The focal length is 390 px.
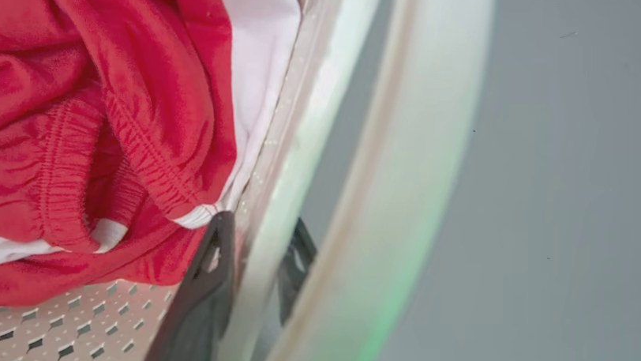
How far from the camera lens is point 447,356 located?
44.5 centimetres

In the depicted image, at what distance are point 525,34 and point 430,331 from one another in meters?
0.34

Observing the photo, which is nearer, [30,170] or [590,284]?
[30,170]

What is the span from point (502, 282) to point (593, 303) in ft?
0.35

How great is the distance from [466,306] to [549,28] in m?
0.31

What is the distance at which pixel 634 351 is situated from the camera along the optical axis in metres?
0.48

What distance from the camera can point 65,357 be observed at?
0.515 feet

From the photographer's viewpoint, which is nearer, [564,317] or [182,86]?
[182,86]

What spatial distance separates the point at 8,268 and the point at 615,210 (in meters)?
0.57

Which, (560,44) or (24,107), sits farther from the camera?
(560,44)

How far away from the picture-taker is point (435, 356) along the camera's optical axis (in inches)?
17.43

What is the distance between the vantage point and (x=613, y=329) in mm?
477

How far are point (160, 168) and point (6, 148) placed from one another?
2.71 inches

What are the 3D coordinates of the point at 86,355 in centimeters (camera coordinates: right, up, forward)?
(-10.8, -8.1, 16.1)

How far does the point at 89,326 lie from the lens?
0.17 metres

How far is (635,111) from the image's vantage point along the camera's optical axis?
0.49 meters

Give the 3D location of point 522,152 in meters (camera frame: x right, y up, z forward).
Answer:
(0.213, 0.030, 0.464)

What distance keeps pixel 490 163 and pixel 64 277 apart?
423 mm

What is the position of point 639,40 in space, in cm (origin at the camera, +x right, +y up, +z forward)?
(34.7, 15.3, 48.9)

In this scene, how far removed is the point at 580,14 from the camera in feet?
1.57

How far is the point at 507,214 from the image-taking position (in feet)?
1.51
